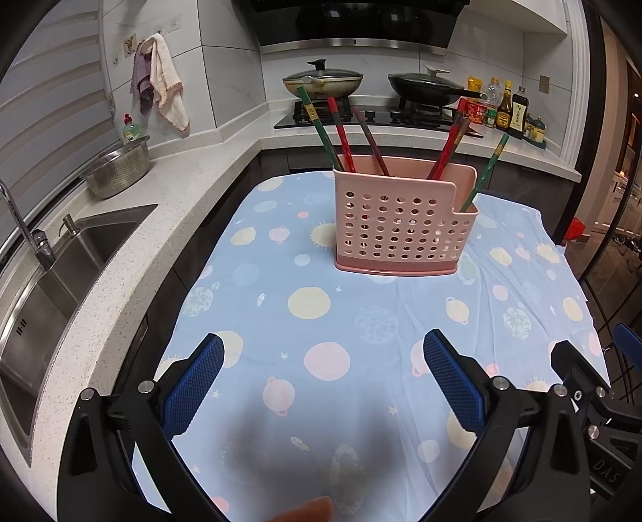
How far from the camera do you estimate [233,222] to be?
0.451 metres

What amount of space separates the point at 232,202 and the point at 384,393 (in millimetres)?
506

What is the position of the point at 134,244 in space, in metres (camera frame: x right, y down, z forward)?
(-0.317, -0.027, 0.329)

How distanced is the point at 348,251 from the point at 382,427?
0.223m

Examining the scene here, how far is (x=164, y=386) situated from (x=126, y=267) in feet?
1.105

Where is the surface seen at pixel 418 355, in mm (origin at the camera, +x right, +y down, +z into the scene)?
(108, 107, 246)

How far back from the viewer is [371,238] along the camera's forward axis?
0.303 meters

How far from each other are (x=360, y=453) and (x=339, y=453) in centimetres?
2.0

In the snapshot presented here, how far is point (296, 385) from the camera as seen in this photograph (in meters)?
0.234

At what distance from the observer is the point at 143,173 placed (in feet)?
1.928

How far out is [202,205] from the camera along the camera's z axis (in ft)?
1.404

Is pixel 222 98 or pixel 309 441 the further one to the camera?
pixel 222 98

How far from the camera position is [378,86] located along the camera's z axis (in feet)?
3.259

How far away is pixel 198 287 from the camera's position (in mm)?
334

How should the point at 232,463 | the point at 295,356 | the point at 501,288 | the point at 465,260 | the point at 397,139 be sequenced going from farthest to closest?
1. the point at 397,139
2. the point at 465,260
3. the point at 501,288
4. the point at 295,356
5. the point at 232,463

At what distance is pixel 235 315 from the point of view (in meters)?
0.300

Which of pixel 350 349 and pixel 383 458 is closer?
pixel 383 458

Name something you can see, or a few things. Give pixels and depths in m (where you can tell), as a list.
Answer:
- planet-print tablecloth [321,321]: 0.289 m
- steel sink [60,273]
- metal colander [118,167]: 0.493 m
- pink perforated utensil holder [403,225]: 0.281 m
